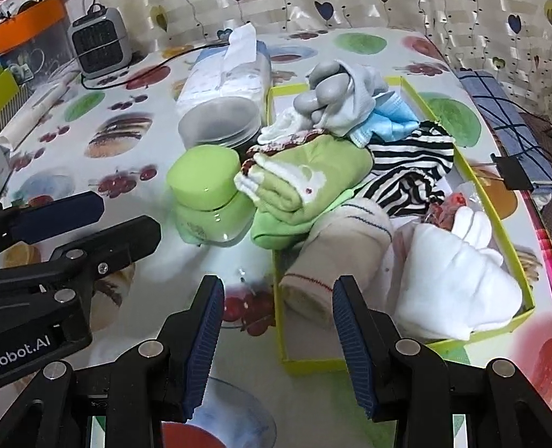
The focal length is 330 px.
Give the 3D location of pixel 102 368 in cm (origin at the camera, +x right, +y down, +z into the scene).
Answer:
(-4.6, 4.0, 7.4)

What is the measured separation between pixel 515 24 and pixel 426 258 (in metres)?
0.774

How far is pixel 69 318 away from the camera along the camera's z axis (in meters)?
0.082

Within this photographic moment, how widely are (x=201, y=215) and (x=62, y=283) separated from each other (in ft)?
0.414

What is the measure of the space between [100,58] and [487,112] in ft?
2.654

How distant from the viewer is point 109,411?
0.187 ft

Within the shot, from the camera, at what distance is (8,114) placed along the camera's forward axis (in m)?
0.542

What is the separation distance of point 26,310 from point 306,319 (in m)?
0.152

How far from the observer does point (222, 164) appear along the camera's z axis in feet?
0.708

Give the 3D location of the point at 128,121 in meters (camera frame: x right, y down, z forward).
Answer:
(-0.200, -0.136, 0.400)

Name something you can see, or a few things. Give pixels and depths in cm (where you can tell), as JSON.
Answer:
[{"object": "striped sock", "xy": [412, 170], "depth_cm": 20.1}, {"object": "green cloth", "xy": [315, 175], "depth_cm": 19.0}, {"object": "white sock", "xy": [455, 277], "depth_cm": 14.6}, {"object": "beige roll", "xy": [331, 255], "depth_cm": 17.5}, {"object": "shallow lime-green box", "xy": [501, 218]}]

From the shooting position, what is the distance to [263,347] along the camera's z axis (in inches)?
7.66

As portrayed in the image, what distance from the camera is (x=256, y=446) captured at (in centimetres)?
15.4

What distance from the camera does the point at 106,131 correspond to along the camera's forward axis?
1.289 feet

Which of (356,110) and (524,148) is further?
(524,148)

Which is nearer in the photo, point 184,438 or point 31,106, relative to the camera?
point 184,438

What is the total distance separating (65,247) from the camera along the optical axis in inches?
4.38
